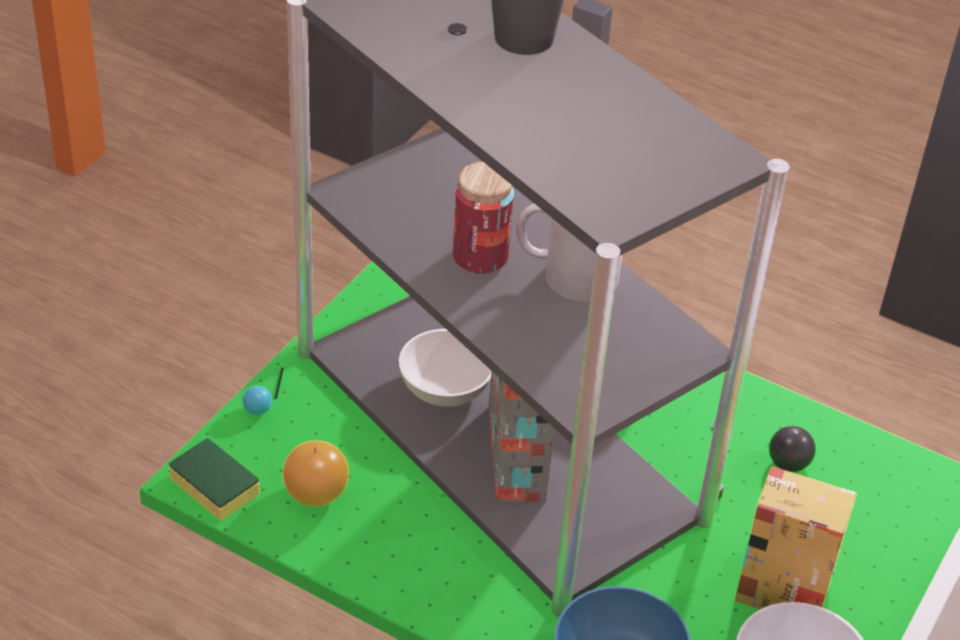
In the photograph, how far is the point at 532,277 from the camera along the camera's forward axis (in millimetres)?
1939

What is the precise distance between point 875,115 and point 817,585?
84.29 inches

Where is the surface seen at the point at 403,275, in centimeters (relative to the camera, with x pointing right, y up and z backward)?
(-8.5, 5.0, -193.0)

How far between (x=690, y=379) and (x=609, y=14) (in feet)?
5.329

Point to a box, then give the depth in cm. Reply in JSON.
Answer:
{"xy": [793, 541], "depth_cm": 186.3}

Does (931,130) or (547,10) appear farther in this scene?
(931,130)

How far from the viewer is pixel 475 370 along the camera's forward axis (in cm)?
217.3

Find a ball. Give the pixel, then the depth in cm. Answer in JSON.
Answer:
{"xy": [792, 448], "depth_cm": 207.3}

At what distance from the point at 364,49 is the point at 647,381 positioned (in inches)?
17.94

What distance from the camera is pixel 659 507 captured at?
6.690 ft

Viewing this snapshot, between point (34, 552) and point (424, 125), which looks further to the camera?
point (424, 125)

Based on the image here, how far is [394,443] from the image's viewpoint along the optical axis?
6.932 feet

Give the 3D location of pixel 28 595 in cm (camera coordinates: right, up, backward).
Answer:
(-71.7, -43.8, -275.4)

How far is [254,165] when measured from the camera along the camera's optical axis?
3593 mm

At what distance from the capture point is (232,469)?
2.031 metres

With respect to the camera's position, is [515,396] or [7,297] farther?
[7,297]

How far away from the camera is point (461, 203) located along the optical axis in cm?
187.9

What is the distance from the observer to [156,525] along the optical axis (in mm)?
2872

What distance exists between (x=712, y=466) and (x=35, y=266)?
70.12 inches
